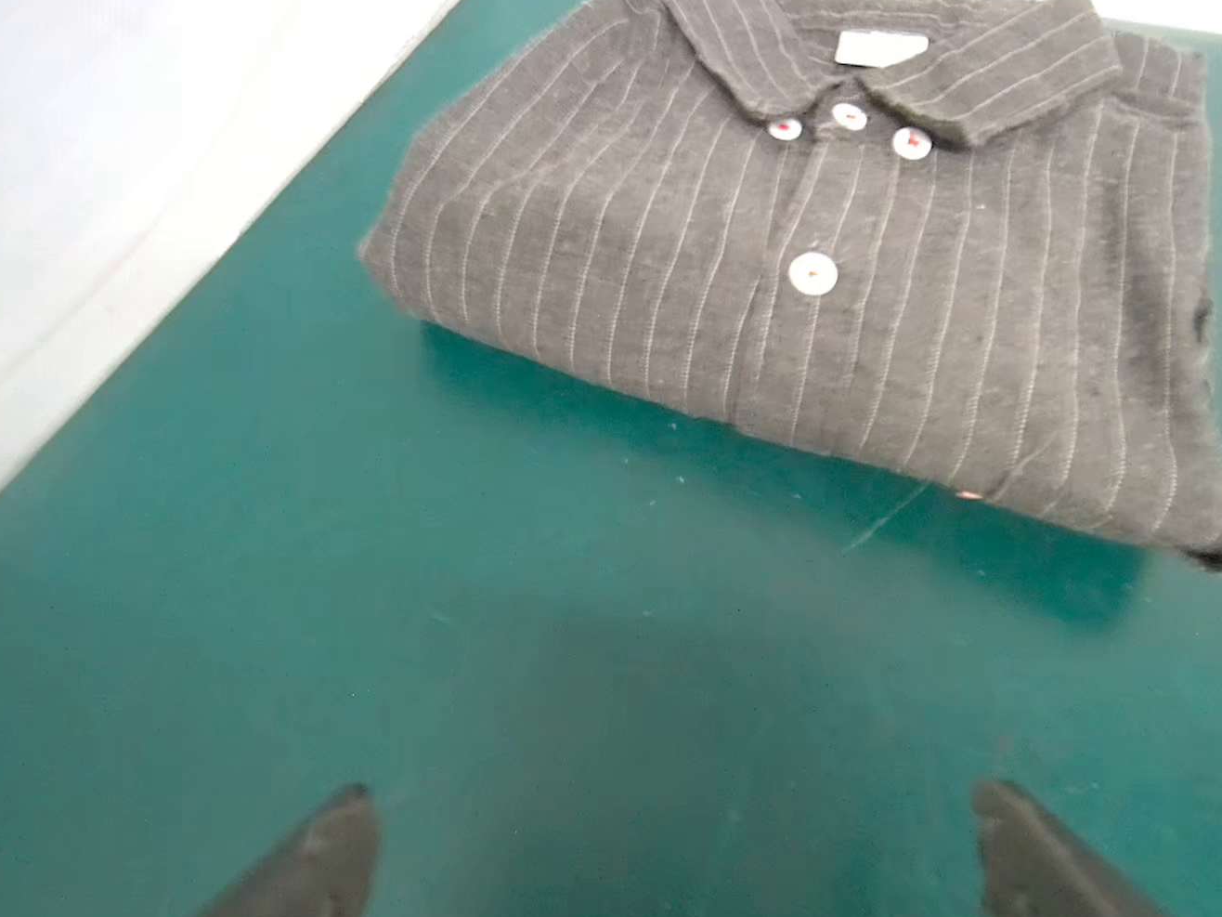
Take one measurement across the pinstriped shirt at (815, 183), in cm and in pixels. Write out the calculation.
Actual size ≈ 21.4 cm
Opposite edges: (477, 84), (1210, 299)
Size in the image = √((1210 − 477)² + (299 − 84)²) = 764 px
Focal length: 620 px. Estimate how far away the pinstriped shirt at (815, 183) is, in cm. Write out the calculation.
Depth = focal length × actual size / size in the image = 620 × 21.4 / 764 = 17.4 cm
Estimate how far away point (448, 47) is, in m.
0.313
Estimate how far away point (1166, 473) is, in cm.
13.2
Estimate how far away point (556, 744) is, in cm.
14.9
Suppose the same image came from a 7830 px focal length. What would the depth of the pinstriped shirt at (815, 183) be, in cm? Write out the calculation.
Depth = focal length × actual size / size in the image = 7830 × 21.4 / 764 = 219.3 cm
